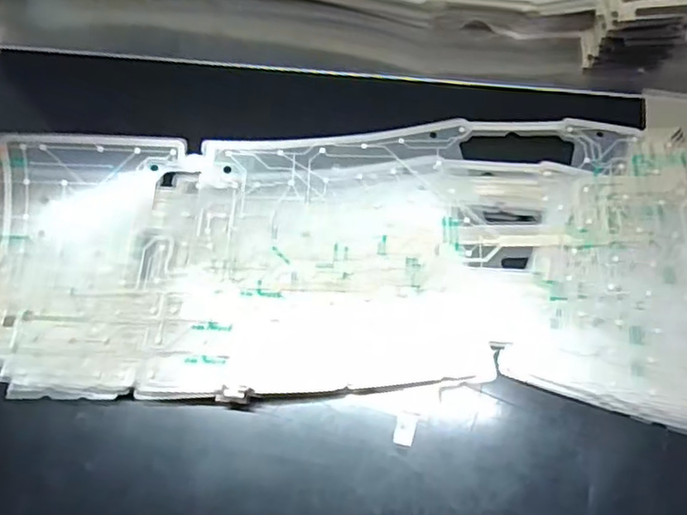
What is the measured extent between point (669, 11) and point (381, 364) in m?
0.247

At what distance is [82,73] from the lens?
18.17 inches

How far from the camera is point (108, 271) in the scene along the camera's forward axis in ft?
1.063

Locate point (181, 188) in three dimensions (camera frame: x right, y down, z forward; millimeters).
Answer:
(-85, -36, 341)

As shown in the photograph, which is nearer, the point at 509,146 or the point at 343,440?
the point at 343,440

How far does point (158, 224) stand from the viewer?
33.1cm

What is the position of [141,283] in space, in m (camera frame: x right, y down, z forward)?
(-0.099, 0.013, 0.317)

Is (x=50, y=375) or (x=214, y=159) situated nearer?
(x=50, y=375)

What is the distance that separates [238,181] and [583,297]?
18.7cm

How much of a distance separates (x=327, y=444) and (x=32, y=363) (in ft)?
0.482

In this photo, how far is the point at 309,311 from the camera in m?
0.303

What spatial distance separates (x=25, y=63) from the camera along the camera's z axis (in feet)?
1.413

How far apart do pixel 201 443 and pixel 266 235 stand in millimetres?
105

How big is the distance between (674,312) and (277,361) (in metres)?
0.191

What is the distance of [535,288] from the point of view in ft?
0.992

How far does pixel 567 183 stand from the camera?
0.323 metres

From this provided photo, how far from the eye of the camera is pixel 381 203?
0.326 metres

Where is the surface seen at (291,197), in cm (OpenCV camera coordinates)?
(-2.6, -3.1, 33.1)

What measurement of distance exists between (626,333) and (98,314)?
10.12 inches

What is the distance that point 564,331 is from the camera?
0.295m

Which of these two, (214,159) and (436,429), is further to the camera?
(214,159)
